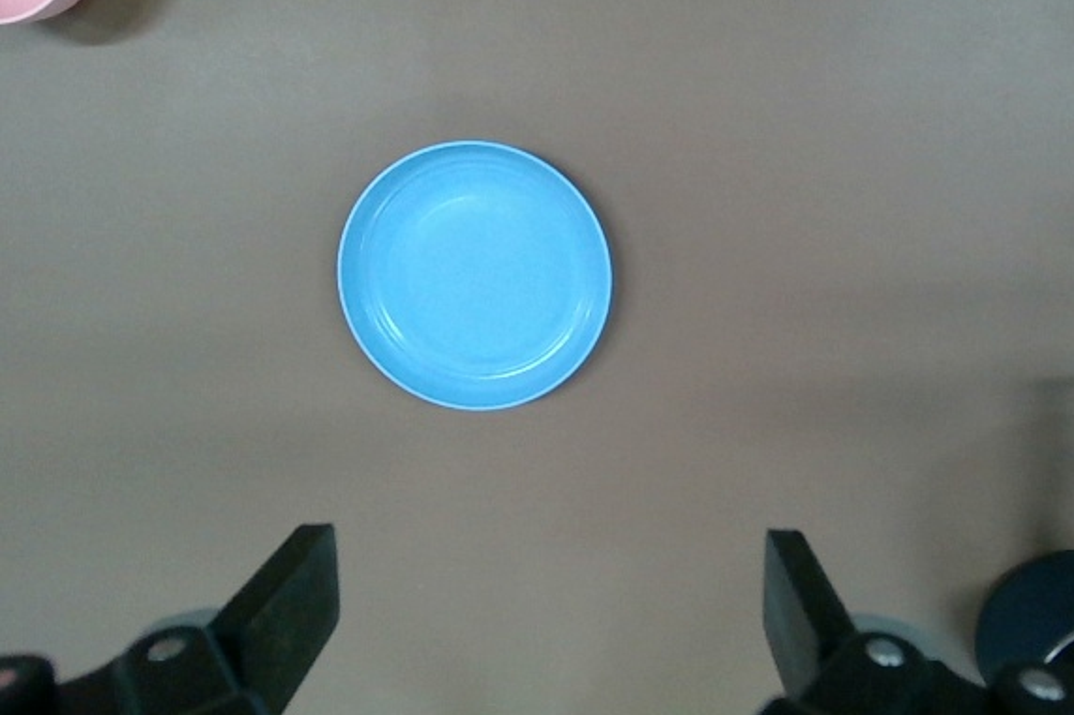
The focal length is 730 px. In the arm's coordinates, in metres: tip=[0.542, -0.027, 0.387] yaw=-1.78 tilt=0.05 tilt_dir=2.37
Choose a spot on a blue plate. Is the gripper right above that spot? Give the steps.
Blue plate: at (474, 256)
Spot straight below the gripper: (600, 280)
Offset right in the image ≈ -0.095 m
Offset up in the image ≈ 0.019 m
Image right, in the arm's axes = (cos(yaw), sin(yaw)) = (cos(-1.78), sin(-1.78)) = (-0.208, -0.978)
Image up, in the arm's axes = (-sin(yaw), cos(yaw)) = (0.978, -0.208)
Move = offset right * image right + offset up * image up = -0.095 * (-0.208, -0.978) + 0.019 * (0.978, -0.208) = (0.038, 0.089) m
New position = tip + move = (0.542, -0.027) + (0.038, 0.089) = (0.580, 0.062) m
Length of the move = sqrt(0.038^2 + 0.089^2) = 0.097 m
Lined up (within 0.02 m)? 0.097 >= 0.02, so no
